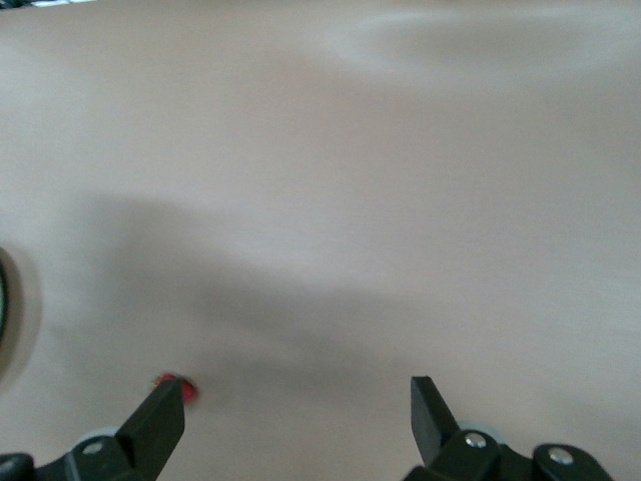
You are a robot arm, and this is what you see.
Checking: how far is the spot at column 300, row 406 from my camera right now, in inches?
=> 11.6 in
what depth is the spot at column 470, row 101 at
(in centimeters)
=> 28.8 cm
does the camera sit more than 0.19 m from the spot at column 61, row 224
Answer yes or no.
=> yes
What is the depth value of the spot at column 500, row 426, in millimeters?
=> 247 mm
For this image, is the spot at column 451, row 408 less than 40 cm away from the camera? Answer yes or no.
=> yes
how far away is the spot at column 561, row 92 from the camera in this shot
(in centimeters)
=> 26.6 cm
